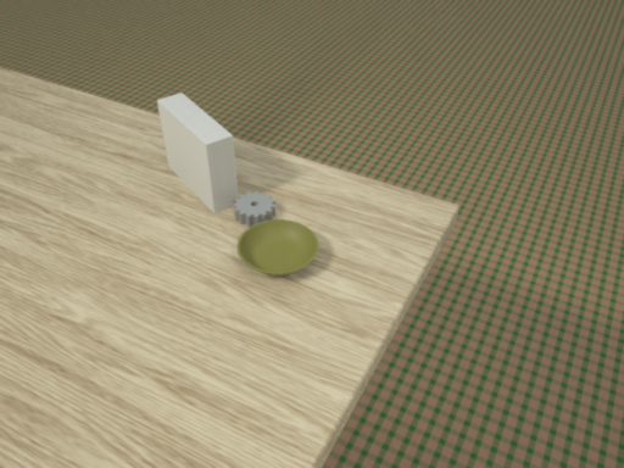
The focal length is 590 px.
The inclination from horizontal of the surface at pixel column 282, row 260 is 0 degrees.
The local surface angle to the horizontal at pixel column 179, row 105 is 0 degrees.
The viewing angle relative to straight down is 50 degrees.
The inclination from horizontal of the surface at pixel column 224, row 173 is 90 degrees.
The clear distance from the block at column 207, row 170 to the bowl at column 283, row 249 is 2.8 inches.
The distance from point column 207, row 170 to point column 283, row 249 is 5.3 inches.
